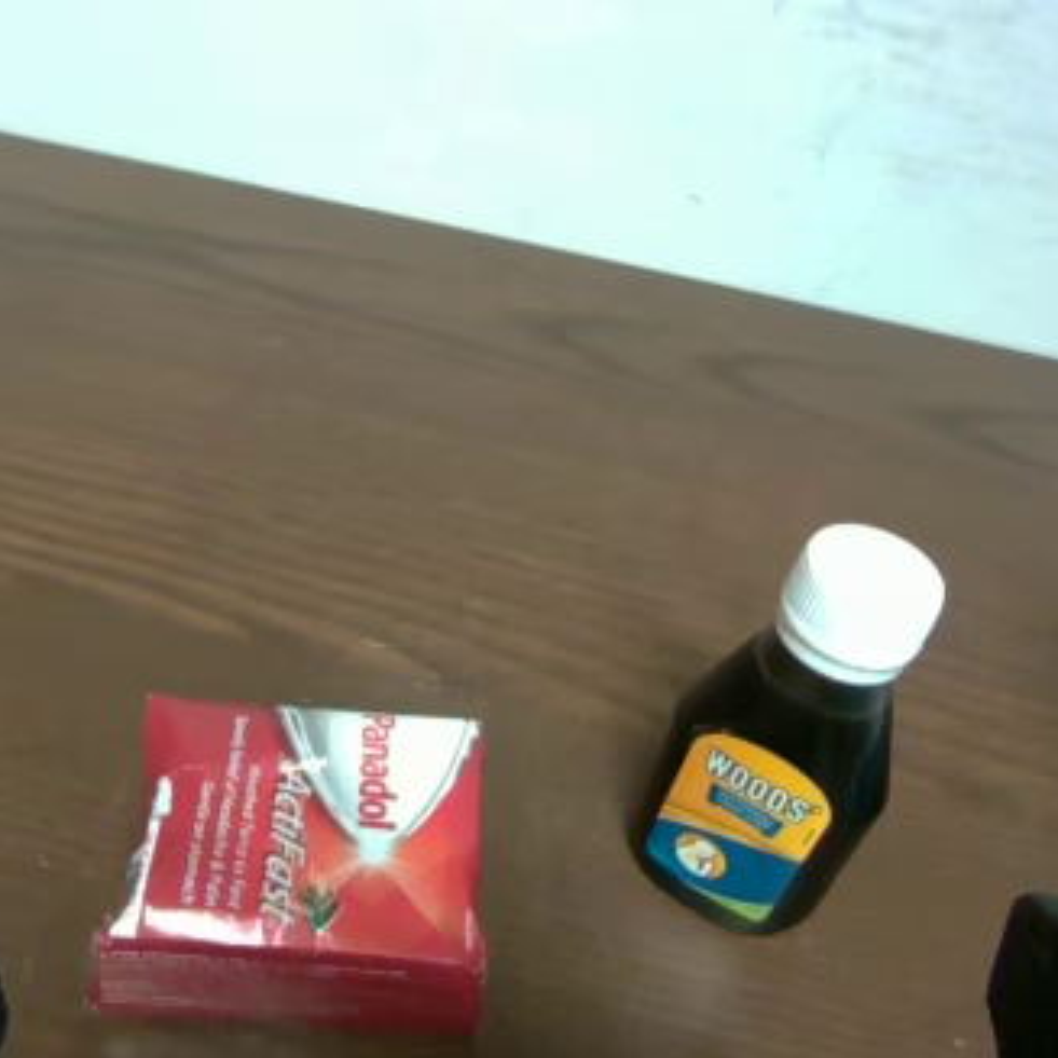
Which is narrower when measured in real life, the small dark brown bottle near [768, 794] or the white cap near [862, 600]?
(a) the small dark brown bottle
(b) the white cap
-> b
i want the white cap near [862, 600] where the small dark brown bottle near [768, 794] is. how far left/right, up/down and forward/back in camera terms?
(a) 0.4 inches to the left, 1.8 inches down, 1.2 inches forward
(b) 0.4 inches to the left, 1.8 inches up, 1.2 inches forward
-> a
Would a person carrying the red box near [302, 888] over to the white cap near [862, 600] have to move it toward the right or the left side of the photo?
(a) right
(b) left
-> a
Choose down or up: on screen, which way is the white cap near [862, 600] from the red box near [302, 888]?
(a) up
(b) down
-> a
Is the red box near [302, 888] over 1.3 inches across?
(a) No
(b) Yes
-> b
